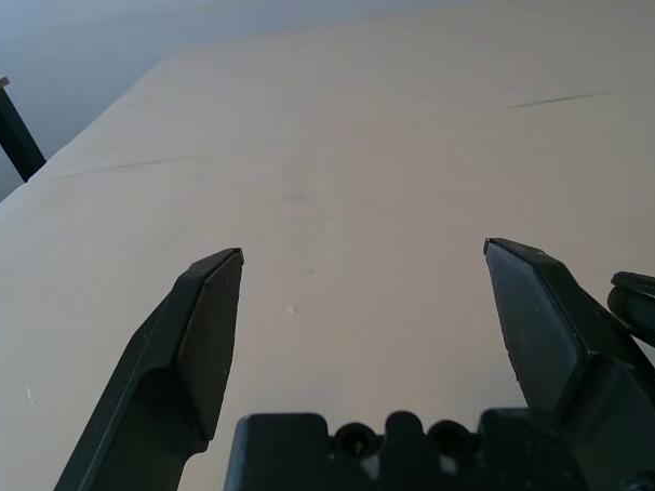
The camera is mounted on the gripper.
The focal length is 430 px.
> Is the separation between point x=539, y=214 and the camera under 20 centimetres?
no
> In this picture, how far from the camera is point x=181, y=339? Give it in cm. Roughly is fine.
Estimated at 8 centimetres.
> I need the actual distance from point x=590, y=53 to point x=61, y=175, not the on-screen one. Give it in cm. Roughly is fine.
Approximately 60 centimetres.
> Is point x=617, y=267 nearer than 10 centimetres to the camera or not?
no
